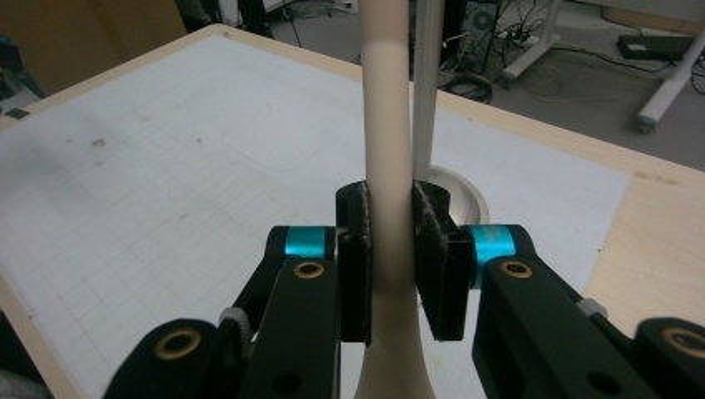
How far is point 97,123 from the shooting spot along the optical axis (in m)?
0.566

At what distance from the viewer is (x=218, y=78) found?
2.092ft

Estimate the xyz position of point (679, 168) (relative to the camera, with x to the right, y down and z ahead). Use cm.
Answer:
(37.5, -3.5, 41.2)

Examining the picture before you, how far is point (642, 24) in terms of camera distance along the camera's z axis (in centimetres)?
198.1

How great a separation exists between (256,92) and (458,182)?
367mm

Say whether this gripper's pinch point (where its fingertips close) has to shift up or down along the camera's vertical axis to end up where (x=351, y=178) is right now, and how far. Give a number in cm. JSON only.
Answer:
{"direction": "up", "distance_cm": 3.1}

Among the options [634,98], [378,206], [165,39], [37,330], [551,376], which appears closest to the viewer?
[551,376]

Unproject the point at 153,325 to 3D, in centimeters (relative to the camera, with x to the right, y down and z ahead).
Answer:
(-18.0, 11.4, 32.6)

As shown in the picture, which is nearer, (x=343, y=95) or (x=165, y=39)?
(x=343, y=95)

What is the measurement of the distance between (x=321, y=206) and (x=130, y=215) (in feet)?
0.743

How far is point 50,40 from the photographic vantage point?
158.9cm

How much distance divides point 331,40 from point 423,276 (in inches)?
92.26

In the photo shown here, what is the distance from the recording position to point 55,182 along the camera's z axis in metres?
0.476

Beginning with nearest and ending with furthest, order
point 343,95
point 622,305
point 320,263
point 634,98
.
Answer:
point 320,263 < point 622,305 < point 343,95 < point 634,98

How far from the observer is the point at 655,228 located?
1.171 ft

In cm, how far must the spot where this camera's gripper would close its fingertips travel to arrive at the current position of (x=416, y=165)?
23.2

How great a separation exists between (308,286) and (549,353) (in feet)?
0.124

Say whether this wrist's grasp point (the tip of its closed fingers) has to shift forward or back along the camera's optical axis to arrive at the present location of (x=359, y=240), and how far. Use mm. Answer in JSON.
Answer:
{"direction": "back", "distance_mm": 34}

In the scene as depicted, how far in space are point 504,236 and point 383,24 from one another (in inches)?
2.47

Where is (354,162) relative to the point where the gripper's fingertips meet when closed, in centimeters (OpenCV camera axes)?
(-0.5, -5.3, 34.3)

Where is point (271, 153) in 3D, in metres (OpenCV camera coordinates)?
(-0.106, -0.060, 0.479)

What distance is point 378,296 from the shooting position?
3.96 inches

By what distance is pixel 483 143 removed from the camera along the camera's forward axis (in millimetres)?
461

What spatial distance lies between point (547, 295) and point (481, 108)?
1.636 feet

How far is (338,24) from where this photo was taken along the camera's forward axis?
7.792 feet

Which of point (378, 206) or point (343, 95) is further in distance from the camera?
point (343, 95)

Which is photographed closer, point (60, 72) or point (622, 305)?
point (622, 305)
